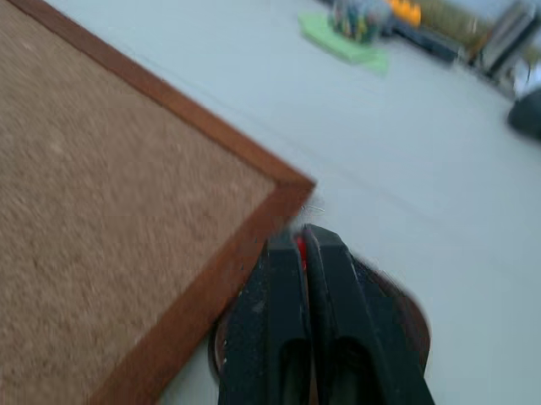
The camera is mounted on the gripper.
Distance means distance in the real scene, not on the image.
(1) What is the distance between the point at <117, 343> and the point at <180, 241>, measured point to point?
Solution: 1.9 in
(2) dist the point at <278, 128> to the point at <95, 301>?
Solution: 6.3 in
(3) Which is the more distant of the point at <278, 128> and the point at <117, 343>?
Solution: the point at <278, 128>
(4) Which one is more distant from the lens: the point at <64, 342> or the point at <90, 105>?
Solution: the point at <90, 105>
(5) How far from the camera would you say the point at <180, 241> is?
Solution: 6.0 in
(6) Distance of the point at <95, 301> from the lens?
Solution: 4.9 in
